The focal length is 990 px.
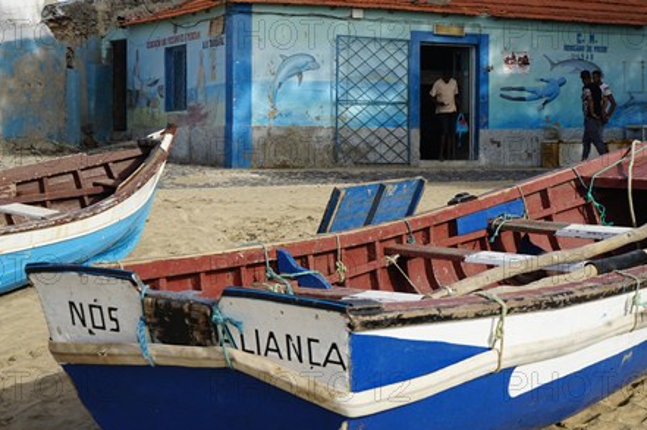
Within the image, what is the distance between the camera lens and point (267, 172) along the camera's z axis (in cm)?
1571

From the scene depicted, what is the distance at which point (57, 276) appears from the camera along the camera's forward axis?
425 centimetres

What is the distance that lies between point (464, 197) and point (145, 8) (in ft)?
51.4

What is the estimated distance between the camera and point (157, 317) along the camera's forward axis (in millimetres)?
3917

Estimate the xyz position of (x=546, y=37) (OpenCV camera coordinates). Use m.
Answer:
(4.12, -3.28, 18.06)

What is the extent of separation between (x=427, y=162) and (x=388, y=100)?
4.56 ft

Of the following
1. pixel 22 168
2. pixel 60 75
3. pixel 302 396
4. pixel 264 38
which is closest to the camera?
pixel 302 396

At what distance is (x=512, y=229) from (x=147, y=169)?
4.43 metres

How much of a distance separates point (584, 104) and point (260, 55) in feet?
17.5

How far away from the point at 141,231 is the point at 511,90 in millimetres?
9647

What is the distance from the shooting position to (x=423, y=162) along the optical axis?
58.1 feet

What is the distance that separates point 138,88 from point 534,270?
14.7m

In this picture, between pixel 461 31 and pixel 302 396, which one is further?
pixel 461 31

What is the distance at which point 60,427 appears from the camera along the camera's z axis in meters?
5.53

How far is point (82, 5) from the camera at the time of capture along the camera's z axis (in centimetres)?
2034

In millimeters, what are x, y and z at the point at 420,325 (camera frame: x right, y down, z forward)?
(365, 414, 3714)

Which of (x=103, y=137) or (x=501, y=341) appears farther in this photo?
(x=103, y=137)

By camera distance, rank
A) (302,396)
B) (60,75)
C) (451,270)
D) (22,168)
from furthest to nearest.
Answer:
(60,75)
(22,168)
(451,270)
(302,396)

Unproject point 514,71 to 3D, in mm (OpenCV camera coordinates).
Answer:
(3489, -2630, 17891)

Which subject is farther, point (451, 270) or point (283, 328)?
point (451, 270)

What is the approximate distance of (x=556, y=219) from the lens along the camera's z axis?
7134mm

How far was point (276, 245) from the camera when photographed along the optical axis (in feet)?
17.8

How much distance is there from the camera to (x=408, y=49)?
56.5ft
